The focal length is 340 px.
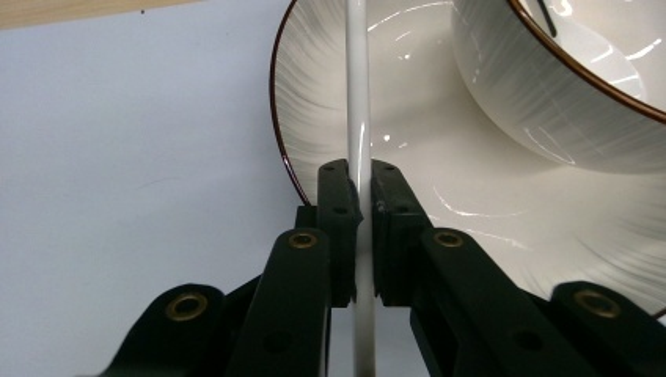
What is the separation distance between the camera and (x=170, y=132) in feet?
0.495

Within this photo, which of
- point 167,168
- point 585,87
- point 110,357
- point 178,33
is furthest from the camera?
point 178,33

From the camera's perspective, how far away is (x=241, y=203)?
0.143 metres

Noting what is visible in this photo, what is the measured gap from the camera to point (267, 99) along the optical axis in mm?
158

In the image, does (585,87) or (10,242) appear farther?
(10,242)

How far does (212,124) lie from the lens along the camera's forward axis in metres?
0.153

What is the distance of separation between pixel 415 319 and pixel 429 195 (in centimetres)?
7.1

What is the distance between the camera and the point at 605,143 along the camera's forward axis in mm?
93

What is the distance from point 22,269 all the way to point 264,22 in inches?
5.86

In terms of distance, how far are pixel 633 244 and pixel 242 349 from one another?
0.503ft

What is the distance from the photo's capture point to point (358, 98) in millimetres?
103

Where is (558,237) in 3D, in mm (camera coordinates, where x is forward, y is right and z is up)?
(139, 92, -20)

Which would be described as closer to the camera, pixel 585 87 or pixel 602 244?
pixel 585 87

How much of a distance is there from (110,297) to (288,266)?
0.338 feet

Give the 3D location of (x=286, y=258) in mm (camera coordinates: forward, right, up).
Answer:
(68, -9, -14)

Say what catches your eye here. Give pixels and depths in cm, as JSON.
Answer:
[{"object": "plate", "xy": [409, 157], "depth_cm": 14.6}, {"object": "bowl", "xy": [550, 95], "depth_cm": 9.1}, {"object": "chopstick", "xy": [358, 95], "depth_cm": 10.3}]

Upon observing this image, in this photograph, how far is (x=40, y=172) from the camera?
0.142m

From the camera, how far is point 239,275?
0.134m
